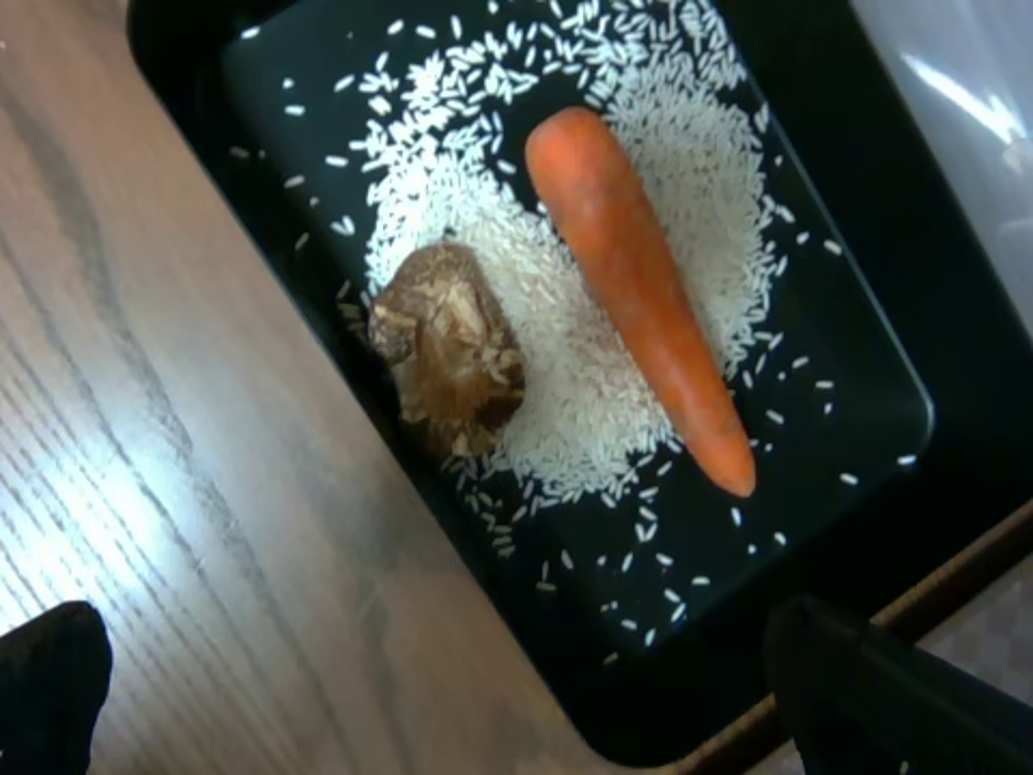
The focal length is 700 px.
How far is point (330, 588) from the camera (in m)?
0.235
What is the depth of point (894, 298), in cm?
24.8
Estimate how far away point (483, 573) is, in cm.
23.6
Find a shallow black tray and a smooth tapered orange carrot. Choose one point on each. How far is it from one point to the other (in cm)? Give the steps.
Shallow black tray: pixel (947, 397), depth ≈ 25.1 cm
Smooth tapered orange carrot: pixel (590, 190), depth ≈ 21.0 cm
Offset in the image plane ≈ 15.2 cm
Depth offset = 25.1 - 21.0 = 4.1 cm
Distance = √(offset in the image plane² + depth offset²) = √(15.2² + 4.1²) = 15.7 cm
